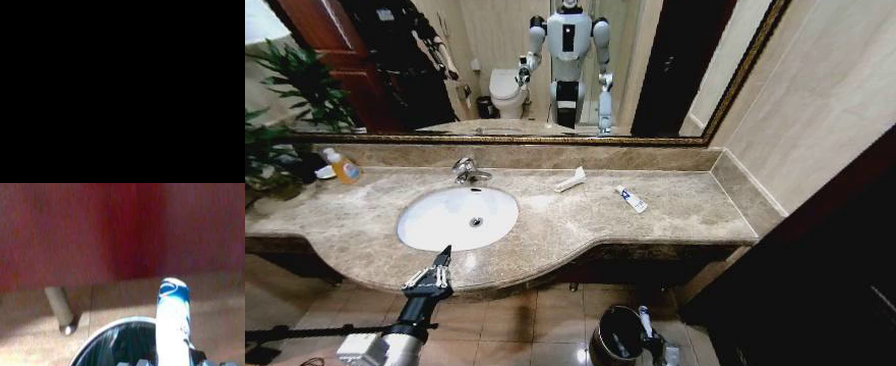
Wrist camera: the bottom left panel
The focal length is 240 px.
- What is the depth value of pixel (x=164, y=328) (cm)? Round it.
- 21 centimetres
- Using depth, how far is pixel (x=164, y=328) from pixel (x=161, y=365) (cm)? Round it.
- 3 centimetres
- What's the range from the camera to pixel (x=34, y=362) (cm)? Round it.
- 76 centimetres
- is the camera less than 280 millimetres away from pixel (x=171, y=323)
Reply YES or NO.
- YES
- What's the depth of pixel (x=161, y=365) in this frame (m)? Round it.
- 0.18 metres
